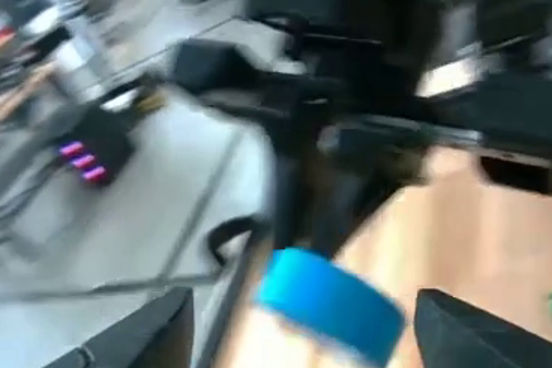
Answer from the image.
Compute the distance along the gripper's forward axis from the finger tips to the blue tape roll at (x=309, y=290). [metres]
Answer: The blue tape roll at (x=309, y=290): 0.076 metres.
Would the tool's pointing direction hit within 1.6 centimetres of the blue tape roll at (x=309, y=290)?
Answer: no
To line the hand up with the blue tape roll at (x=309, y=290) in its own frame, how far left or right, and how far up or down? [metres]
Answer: Shift 0.007 metres right and 0.030 metres down.
